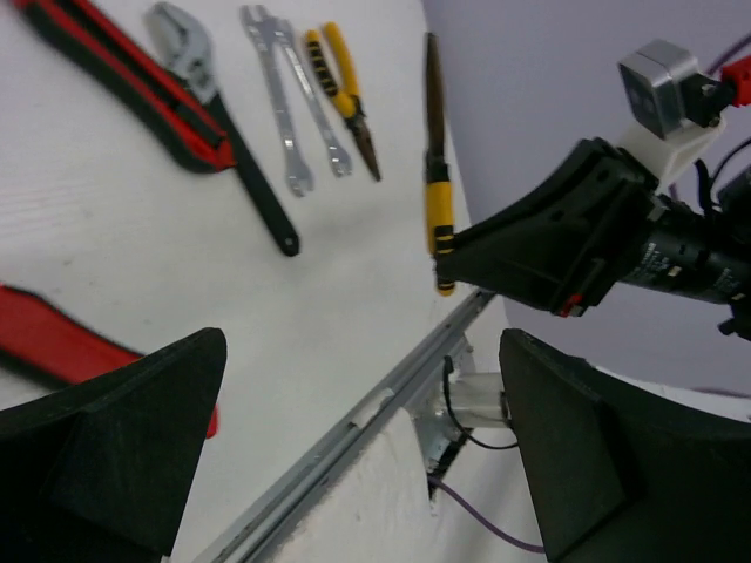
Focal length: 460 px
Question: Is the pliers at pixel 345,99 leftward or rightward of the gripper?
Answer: left

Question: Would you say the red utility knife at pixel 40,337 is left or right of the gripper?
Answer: left

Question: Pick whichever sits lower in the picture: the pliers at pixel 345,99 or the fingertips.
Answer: the fingertips

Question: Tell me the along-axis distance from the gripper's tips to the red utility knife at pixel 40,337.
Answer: 2.8 cm

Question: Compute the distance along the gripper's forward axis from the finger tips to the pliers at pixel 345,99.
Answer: 34.4 cm

